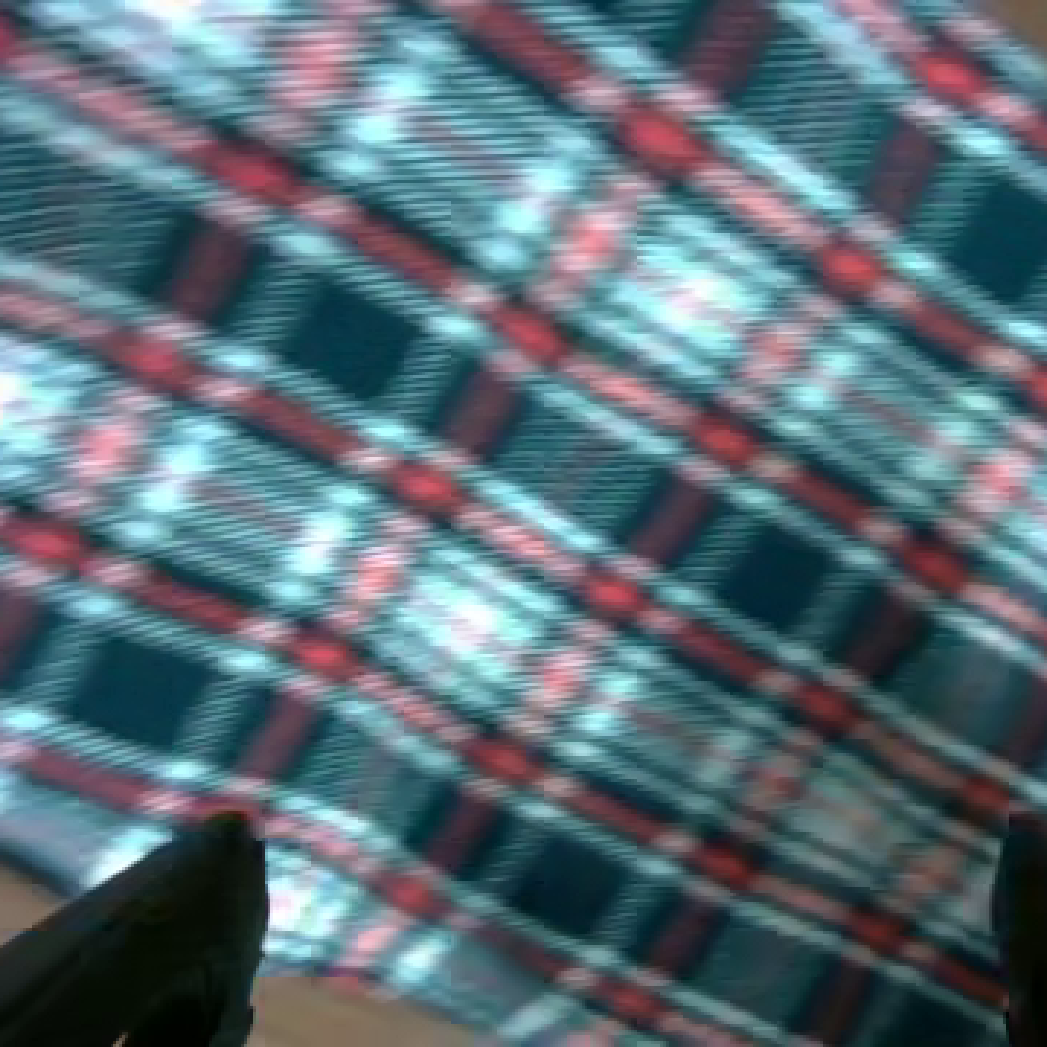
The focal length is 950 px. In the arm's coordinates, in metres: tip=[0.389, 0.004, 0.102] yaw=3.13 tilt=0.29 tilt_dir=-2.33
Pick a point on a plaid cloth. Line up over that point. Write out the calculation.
Plaid cloth: at (556, 440)
Where the gripper would land: (544, 603)
Offset right in the image ≈ 0.003 m
Offset up in the image ≈ 0.030 m
Image right, in the arm's axes = (cos(yaw), sin(yaw)) = (cos(3.13), sin(3.13)) = (-1.000, 0.012)
Image up, in the arm's axes = (-sin(yaw), cos(yaw)) = (-0.012, -1.000)
Move = offset right × image right + offset up × image up = 0.003 × (-1.000, 0.012) + 0.030 × (-0.012, -1.000) = (-0.003, -0.030) m
New position = tip + move = (0.389, 0.004) + (-0.003, -0.030) = (0.386, -0.026) m
Distance to move = √((-0.003)² + (-0.030)²) = 0.030 m
Lined up before moving (within 0.02 m)? 0.030 ≥ 0.02, so no
